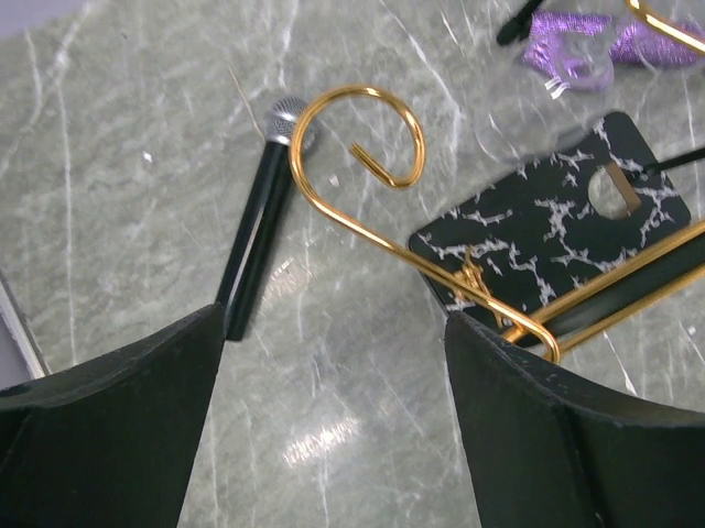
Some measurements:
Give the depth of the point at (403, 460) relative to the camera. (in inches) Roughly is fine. 17 in
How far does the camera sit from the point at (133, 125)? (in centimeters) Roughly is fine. 42 cm
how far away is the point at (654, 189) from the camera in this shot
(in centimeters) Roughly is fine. 43 cm
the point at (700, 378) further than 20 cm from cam Yes
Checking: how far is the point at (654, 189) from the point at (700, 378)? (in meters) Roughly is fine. 0.20 m
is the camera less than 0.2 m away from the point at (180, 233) No
